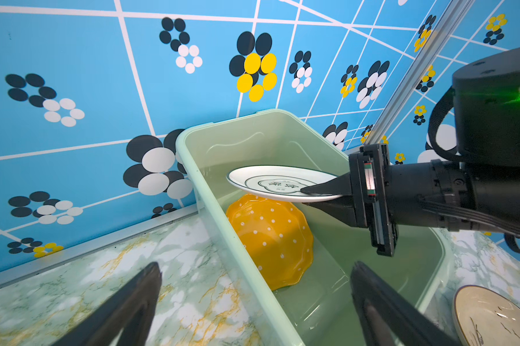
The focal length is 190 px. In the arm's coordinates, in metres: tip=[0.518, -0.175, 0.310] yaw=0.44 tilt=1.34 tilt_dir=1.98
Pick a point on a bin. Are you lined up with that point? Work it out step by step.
Bin: at (305, 314)
Where the gripper would land if lowered vertically: below the picture
Error right in the picture: about 0.132 m
Error up in the picture: about 0.058 m
Picture right, in the arm's axes = (cos(yaw), sin(yaw)) = (cos(0.44), sin(0.44)) = (0.905, 0.426)
Picture up, in the arm's axes = (-sin(yaw), cos(yaw)) = (-0.426, 0.905)
Move = error right * picture right + error up * picture up = 0.132 * (0.905, 0.426) + 0.058 * (-0.426, 0.905) = (0.095, 0.109) m
Target = tip + move = (0.518, -0.175) + (0.095, 0.109) = (0.613, -0.066) m
Length of the move = sqrt(0.095^2 + 0.109^2) = 0.145 m
Lined up (within 0.02 m)? 0.145 >= 0.02, so no
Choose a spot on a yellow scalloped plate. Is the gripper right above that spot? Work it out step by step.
Yellow scalloped plate: at (268, 222)
Where the gripper would land if lowered vertically: below the picture
Error right in the picture: about 0.075 m
Error up in the picture: about 0.206 m
Picture right, in the arm's axes = (cos(yaw), sin(yaw)) = (cos(0.44), sin(0.44)) = (0.905, 0.426)
Picture up, in the arm's axes = (-sin(yaw), cos(yaw)) = (-0.426, 0.905)
Move = error right * picture right + error up * picture up = 0.075 * (0.905, 0.426) + 0.206 * (-0.426, 0.905) = (-0.020, 0.218) m
Target = tip + move = (0.518, -0.175) + (-0.020, 0.218) = (0.498, 0.043) m
Length of the move = sqrt((-0.020)^2 + 0.218^2) = 0.219 m
Lined up (within 0.02 m)? 0.219 >= 0.02, so no
